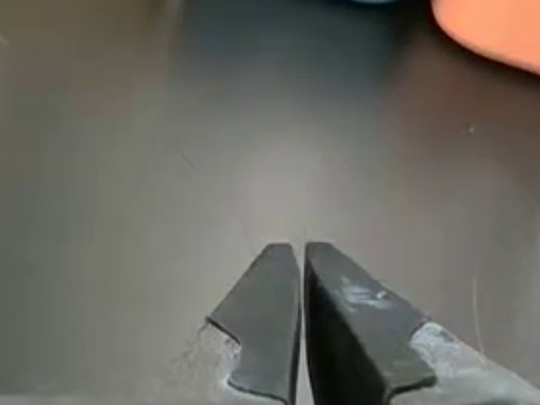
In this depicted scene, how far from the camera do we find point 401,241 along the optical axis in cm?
27.3

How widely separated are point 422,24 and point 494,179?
0.175 meters

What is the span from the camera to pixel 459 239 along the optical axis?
0.938 feet

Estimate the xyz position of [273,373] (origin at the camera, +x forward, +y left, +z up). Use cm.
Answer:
(6.4, 0.0, -1.7)

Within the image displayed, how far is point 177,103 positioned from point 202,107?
1.3 centimetres

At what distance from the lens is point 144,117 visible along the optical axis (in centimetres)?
28.3

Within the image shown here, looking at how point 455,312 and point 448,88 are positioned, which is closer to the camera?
point 455,312

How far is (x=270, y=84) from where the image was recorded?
33.5 centimetres

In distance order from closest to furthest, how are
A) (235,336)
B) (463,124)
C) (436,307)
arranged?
(235,336), (436,307), (463,124)

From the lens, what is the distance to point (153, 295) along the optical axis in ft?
0.701

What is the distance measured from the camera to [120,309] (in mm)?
206

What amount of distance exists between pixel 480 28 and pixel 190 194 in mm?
261

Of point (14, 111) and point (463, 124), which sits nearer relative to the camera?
point (14, 111)

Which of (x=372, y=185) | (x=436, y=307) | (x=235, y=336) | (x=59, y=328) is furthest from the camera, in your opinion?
(x=372, y=185)

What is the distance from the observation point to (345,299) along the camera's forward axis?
0.083 meters

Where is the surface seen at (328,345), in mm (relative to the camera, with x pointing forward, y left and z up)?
(83, -7, -19)

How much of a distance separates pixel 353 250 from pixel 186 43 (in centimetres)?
15.7

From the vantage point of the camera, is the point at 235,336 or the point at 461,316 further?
the point at 461,316

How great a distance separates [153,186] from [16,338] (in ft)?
0.282

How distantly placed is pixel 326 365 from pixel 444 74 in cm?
35.1

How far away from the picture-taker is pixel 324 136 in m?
0.315

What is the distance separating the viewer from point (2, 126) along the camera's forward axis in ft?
0.824

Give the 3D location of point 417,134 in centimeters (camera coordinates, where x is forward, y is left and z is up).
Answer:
(34.0, -7.9, 3.7)
